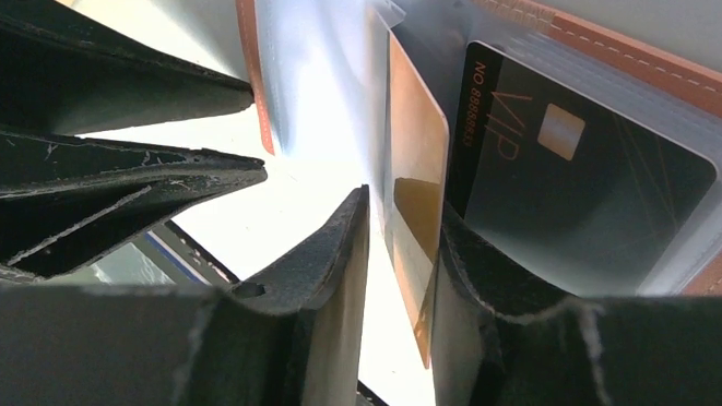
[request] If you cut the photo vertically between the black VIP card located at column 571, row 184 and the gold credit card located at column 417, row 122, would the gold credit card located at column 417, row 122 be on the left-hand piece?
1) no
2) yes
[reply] 2
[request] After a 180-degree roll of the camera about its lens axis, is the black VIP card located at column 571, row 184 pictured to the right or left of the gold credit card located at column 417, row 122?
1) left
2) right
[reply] 1
